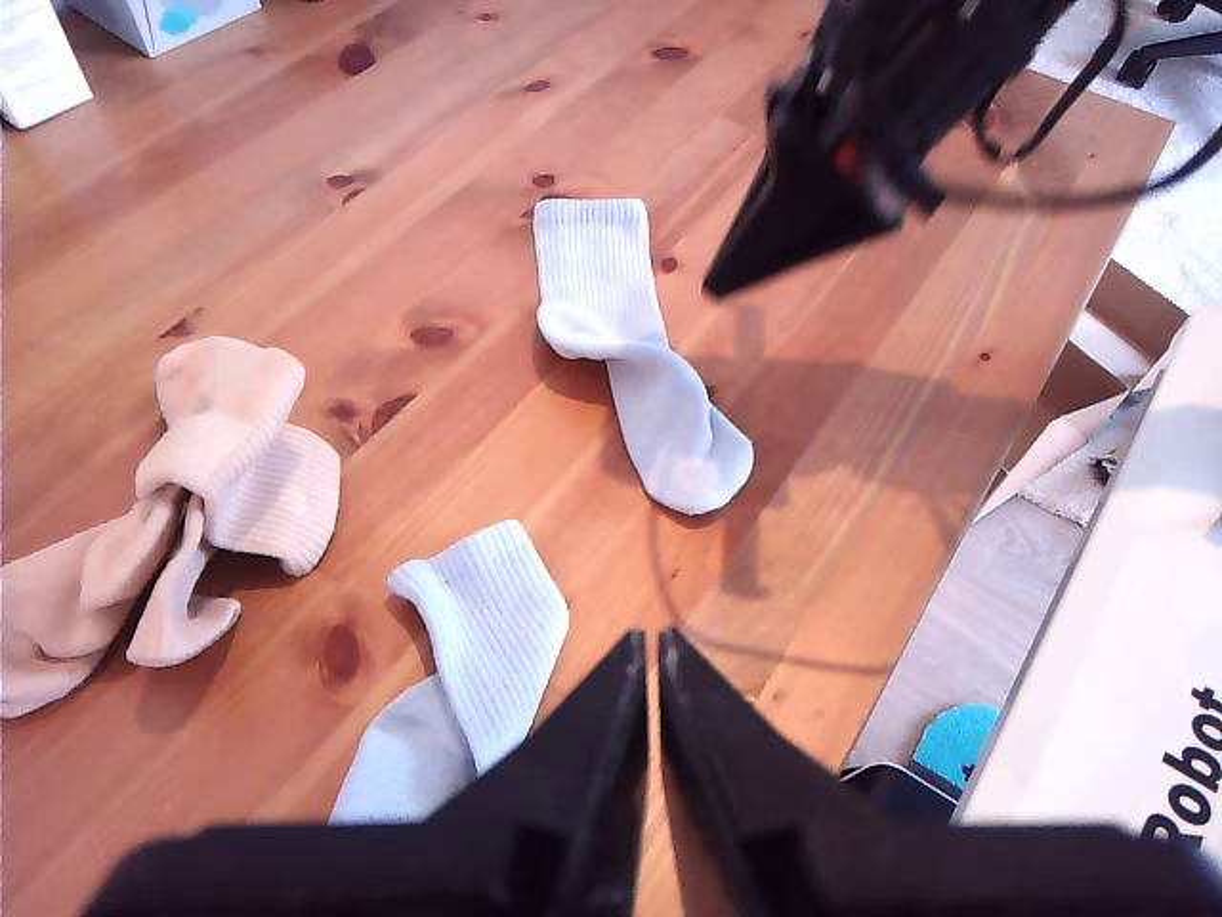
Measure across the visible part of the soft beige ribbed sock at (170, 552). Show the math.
True span: about 16.1 cm
Endpoints: (61, 697), (303, 377)
Apparent span = sqrt((303 - 61)^2 + (697 - 377)^2) = 401 px
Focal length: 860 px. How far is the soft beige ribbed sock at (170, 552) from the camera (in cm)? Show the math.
Distance = focal length * true span / apparent span = 860 * 16.1 / 401 = 34.5 cm
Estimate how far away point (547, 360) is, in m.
0.473
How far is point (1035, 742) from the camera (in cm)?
34.8
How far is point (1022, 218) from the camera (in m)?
0.561
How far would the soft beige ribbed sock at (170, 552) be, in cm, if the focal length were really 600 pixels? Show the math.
Distance = focal length * true span / apparent span = 600 * 16.1 / 401 = 24.1 cm
